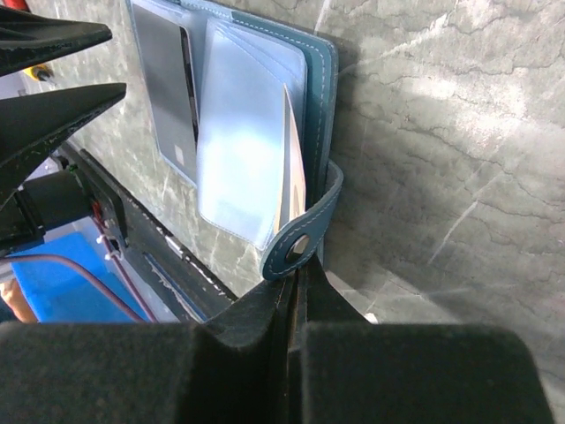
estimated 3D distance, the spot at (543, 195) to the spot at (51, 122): 22.9 centimetres.
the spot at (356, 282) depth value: 16.4 centimetres.
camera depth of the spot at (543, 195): 9.1 centimetres.
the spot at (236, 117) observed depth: 16.3 centimetres.
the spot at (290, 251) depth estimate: 11.4 centimetres.
